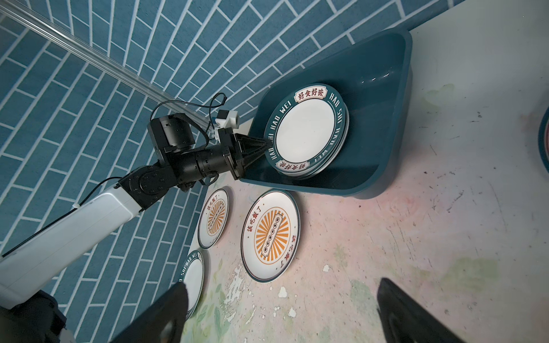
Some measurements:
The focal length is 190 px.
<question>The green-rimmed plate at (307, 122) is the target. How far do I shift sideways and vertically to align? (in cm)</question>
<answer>Shift 6.6 cm right and 0.4 cm up.</answer>
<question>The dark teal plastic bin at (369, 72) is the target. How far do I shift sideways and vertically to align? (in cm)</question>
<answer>Shift 16.7 cm right and 9.3 cm up.</answer>
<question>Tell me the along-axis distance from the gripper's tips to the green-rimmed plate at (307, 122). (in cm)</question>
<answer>The green-rimmed plate at (307, 122): 35.4 cm.</answer>
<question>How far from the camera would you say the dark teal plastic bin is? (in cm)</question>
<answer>Somewhere near 34.9 cm.</answer>
